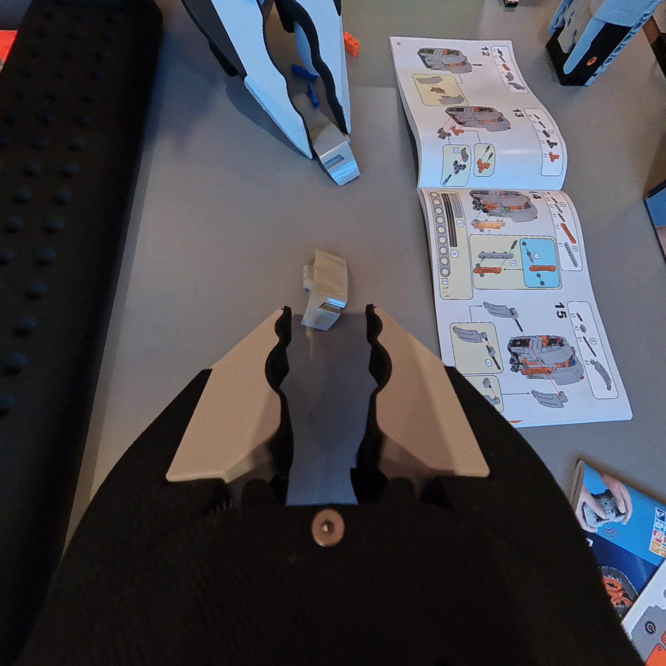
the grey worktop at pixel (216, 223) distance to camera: 0.207 m
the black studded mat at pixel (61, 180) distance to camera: 0.182 m
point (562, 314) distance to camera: 0.205 m
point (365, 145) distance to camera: 0.237 m
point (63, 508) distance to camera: 0.149 m
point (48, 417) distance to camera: 0.148 m
